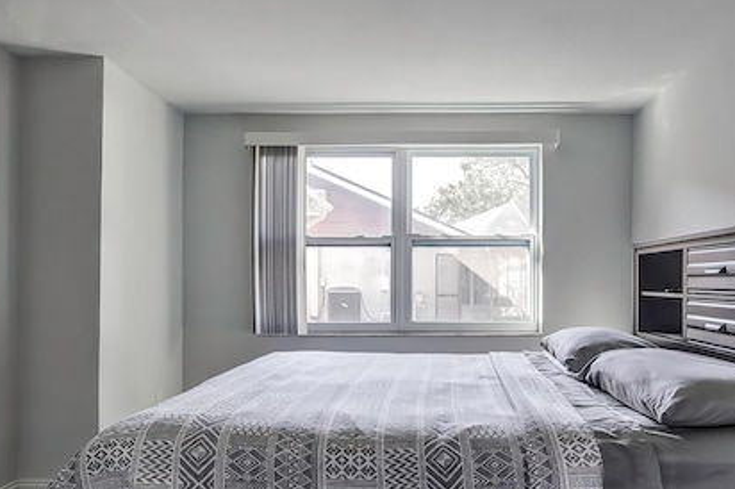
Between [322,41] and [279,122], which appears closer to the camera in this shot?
[322,41]

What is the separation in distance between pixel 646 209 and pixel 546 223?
0.69 metres

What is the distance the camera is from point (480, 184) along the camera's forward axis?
4991 millimetres

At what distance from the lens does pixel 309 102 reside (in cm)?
466

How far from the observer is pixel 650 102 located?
14.3 feet

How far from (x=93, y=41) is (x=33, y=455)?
2.25 m

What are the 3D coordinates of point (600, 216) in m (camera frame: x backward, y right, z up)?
(-4.75, 1.68, 0.20)

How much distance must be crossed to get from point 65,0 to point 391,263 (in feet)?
9.19

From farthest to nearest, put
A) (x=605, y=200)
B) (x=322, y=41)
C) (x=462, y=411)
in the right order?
(x=605, y=200) → (x=322, y=41) → (x=462, y=411)

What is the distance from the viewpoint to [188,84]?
14.0ft

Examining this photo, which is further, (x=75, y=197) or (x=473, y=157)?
(x=473, y=157)

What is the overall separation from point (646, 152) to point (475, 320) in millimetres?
1685

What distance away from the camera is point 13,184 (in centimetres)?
377

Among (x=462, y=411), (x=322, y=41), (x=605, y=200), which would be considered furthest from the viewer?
(x=605, y=200)

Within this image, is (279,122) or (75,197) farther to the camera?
(279,122)

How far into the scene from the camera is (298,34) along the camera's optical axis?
10.7 ft

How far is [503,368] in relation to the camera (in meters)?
3.06

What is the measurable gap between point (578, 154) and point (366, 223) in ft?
5.35

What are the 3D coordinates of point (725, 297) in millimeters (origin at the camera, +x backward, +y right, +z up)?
(-2737, 1495, -220)

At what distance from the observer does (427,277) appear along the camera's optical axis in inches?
197

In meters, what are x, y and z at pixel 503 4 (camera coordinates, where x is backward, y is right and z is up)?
(-2.84, 0.59, 1.03)

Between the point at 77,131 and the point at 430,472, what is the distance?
9.64 feet

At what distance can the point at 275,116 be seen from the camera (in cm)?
494
